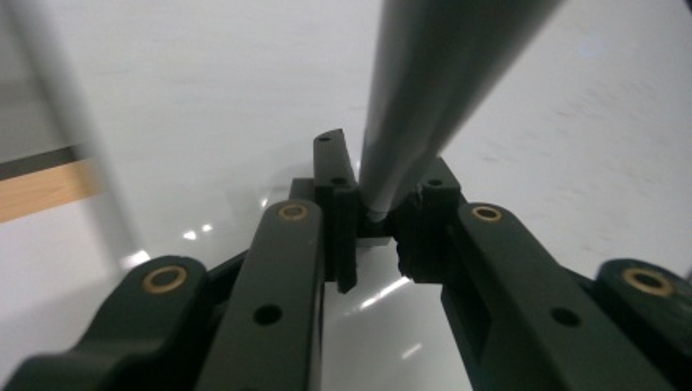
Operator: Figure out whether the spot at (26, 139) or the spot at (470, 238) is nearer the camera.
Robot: The spot at (470, 238)
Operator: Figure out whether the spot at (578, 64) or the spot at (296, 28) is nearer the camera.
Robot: The spot at (296, 28)
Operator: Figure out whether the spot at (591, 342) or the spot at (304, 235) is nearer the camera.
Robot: The spot at (591, 342)
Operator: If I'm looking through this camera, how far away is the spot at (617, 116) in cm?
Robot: 19.4 cm
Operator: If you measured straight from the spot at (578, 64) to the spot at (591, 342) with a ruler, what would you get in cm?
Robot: 19.3 cm
